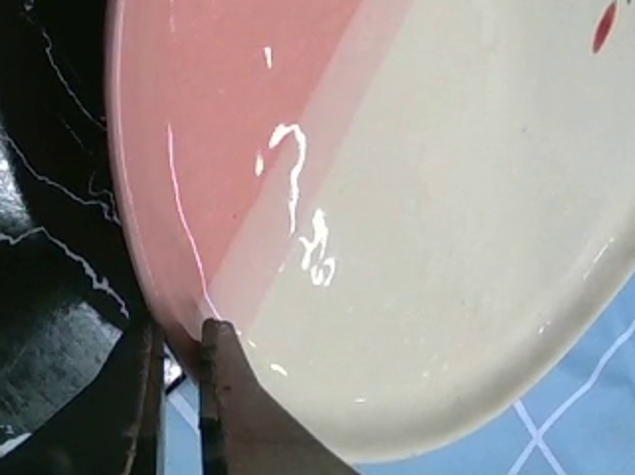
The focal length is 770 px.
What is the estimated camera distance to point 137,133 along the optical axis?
0.14 m

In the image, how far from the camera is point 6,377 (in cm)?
15.9

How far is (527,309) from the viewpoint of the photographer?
229 millimetres

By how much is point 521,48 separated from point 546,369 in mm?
93

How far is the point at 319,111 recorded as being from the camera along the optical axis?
0.17 metres

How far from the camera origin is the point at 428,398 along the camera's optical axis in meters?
0.21

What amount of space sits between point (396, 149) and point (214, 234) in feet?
0.17

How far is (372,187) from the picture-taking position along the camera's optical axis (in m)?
0.18

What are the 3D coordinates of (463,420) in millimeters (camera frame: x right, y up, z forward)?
(39, -50, 218)

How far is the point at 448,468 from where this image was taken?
0.799 ft

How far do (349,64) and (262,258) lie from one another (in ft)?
0.15

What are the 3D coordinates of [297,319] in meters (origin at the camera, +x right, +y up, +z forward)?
(-0.005, -0.019, 0.178)

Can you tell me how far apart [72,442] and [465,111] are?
0.14m

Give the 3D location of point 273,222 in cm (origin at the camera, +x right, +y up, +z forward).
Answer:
(-1.0, 0.3, 16.5)

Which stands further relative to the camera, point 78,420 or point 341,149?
point 341,149

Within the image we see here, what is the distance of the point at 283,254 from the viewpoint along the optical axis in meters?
0.17

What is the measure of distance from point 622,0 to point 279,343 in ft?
0.43

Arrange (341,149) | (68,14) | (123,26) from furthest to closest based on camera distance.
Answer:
1. (341,149)
2. (68,14)
3. (123,26)

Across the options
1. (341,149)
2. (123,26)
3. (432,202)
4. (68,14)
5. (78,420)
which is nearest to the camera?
(78,420)

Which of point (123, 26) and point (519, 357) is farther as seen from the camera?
point (519, 357)

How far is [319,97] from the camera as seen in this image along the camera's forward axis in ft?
0.54

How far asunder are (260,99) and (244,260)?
0.110ft

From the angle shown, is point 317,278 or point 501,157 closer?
point 317,278
